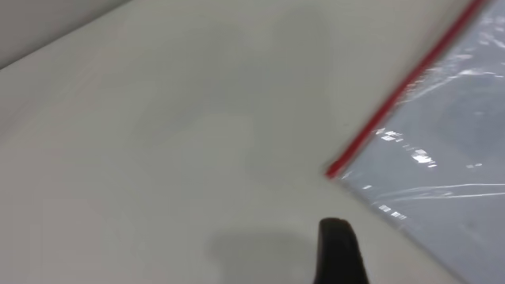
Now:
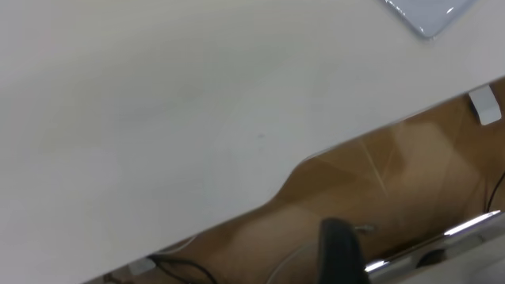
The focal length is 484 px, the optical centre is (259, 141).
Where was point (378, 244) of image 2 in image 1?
out of view
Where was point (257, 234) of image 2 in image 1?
out of view
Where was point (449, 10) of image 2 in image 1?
out of view
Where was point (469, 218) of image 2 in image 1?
out of view
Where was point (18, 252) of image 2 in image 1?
out of view
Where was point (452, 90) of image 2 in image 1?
out of view
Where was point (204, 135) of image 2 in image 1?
out of view
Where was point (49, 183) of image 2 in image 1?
out of view
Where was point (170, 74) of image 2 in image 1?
out of view
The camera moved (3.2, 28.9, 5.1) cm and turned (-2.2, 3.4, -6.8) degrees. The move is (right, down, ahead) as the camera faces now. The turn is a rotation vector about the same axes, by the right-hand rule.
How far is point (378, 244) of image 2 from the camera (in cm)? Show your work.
Match in image 1: out of view, so can't triangulate
Depth by eye: about 126.6 cm
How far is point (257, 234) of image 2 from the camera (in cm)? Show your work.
Match in image 1: out of view, so can't triangulate
Depth by eye: about 124.3 cm
